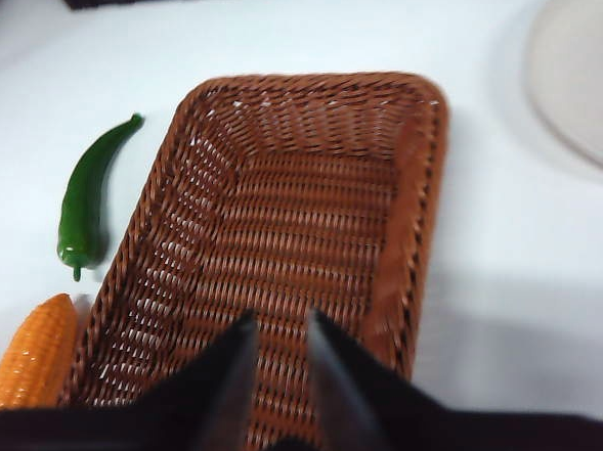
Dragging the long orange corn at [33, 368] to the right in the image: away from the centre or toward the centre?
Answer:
toward the centre
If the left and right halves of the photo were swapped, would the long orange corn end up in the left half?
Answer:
no
